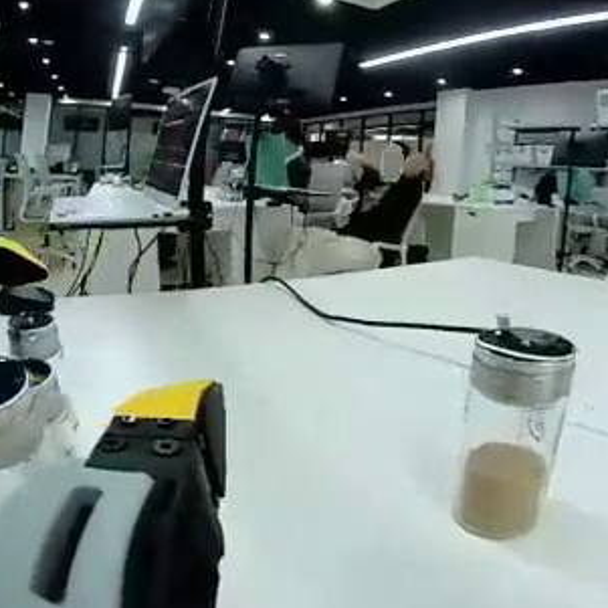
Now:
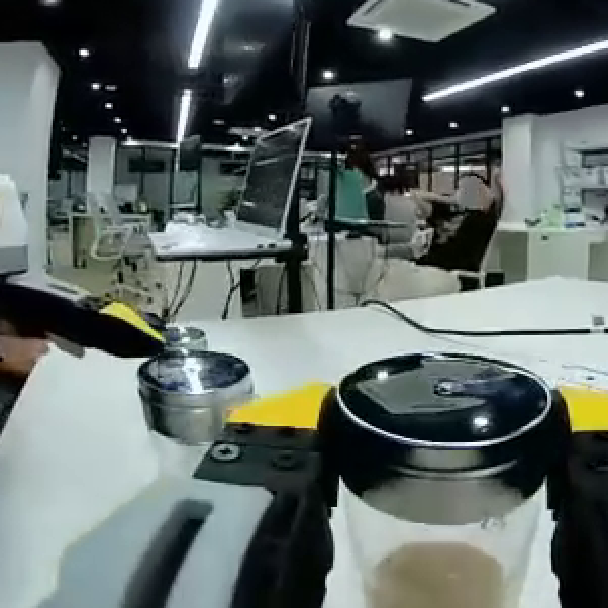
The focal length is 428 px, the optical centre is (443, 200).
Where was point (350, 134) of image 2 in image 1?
[277, 97]
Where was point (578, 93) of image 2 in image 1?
[517, 71]
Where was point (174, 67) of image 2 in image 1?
[112, 23]
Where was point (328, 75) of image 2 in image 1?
[263, 37]
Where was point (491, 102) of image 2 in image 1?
[428, 73]
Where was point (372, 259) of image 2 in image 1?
[291, 228]
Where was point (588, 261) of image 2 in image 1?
[515, 239]
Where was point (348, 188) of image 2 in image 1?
[270, 155]
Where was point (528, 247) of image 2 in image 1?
[454, 221]
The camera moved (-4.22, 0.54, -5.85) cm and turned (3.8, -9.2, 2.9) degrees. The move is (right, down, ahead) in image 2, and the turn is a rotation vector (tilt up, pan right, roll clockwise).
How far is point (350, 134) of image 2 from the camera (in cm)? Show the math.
Match in image 1: (277, 97)
Lens distortion: too large to triangulate
Estimated depth ≈ 208.4 cm
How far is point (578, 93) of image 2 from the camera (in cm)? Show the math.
Match in image 1: (517, 71)
Lens distortion: too large to triangulate
Estimated depth ≈ 560.6 cm
